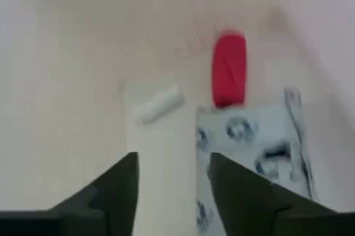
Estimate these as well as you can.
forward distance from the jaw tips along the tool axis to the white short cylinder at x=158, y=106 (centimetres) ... 24.4
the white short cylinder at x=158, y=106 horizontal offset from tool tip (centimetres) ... left 0.3
